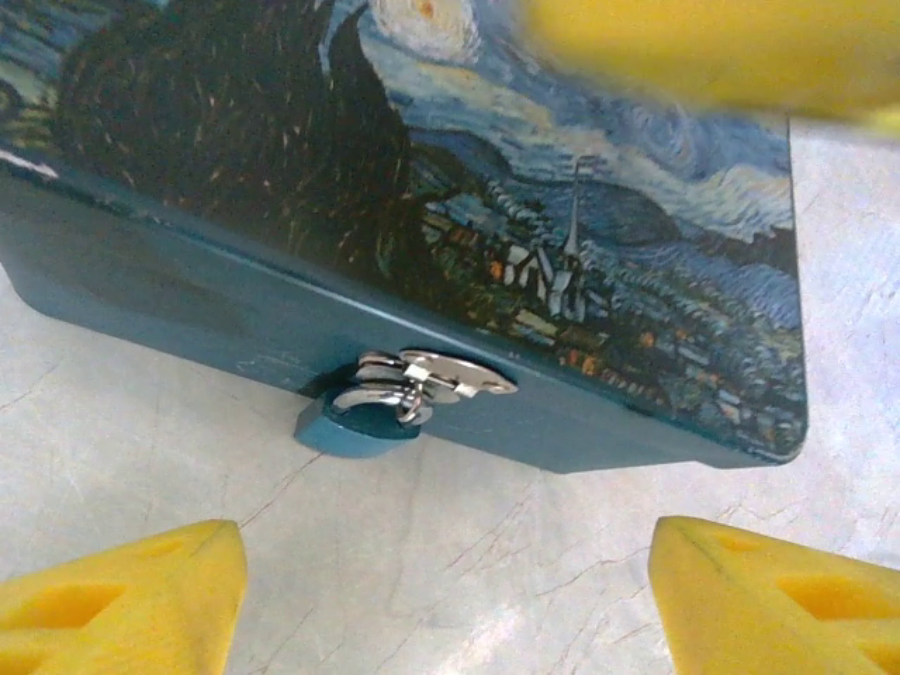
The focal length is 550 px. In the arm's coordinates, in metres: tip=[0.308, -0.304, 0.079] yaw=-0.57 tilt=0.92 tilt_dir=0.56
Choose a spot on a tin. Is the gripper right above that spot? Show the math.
Tin: pixel (423, 211)
Going straight down, the gripper lands at: (333, 546)
Gap right in the picture ≈ -0.014 m, ignoring height (the point only appears right of the landing spot because of the viewpoint)
Gap up in the picture ≈ 0.052 m
Picture right, in the arm's axes = (cos(yaw), sin(yaw)) = (cos(-0.57), sin(-0.57)) = (0.842, -0.540)
Picture up, in the arm's axes = (-sin(yaw), cos(yaw)) = (0.540, 0.842)
Move = gap right × picture right + gap up × picture up = -0.014 × (0.842, -0.540) + 0.052 × (0.540, 0.842) = (0.016, 0.051) m
New position = tip + move = (0.308, -0.304) + (0.016, 0.051) = (0.324, -0.253) m
Distance to move = √(0.016² + 0.051²) = 0.053 m
Lined up (within 0.02 m)? 0.053 ≥ 0.02, so no
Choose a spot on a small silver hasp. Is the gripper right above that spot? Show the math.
Small silver hasp: pixel (447, 374)
Going straight down, the gripper lands at: (333, 546)
Gap right in the picture ≈ -0.002 m
Gap up in the picture ≈ 0.029 m
Picture right, in the arm's axes = (cos(yaw), sin(yaw)) = (cos(-0.57), sin(-0.57)) = (0.842, -0.540)
Picture up, in the arm's axes = (-sin(yaw), cos(yaw)) = (0.540, 0.842)
Move = gap right × picture right + gap up × picture up = -0.002 × (0.842, -0.540) + 0.029 × (0.540, 0.842) = (0.014, 0.025) m
New position = tip + move = (0.308, -0.304) + (0.014, 0.025) = (0.322, -0.279) m
Distance to move = √(0.014² + 0.025²) = 0.029 m
Lined up (within 0.02 m)? 0.029 ≥ 0.02, so no
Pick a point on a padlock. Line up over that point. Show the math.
Padlock: pixel (353, 426)
Going straight down, the gripper lands at: (333, 546)
Gap right in the picture ≈ -0.007 m, ignoring height (the point only appears right of the landing spot because of the viewpoint)
Gap up in the picture ≈ 0.025 m
Picture right, in the arm's axes = (cos(yaw), sin(yaw)) = (cos(-0.57), sin(-0.57)) = (0.842, -0.540)
Picture up, in the arm's axes = (-sin(yaw), cos(yaw)) = (0.540, 0.842)
Move = gap right × picture right + gap up × picture up = -0.007 × (0.842, -0.540) + 0.025 × (0.540, 0.842) = (0.008, 0.025) m
New position = tip + move = (0.308, -0.304) + (0.008, 0.025) = (0.316, -0.279) m
Distance to move = √(0.008² + 0.025²) = 0.026 m
Lined up already (within 0.02 m)? 0.026 ≥ 0.02, so no
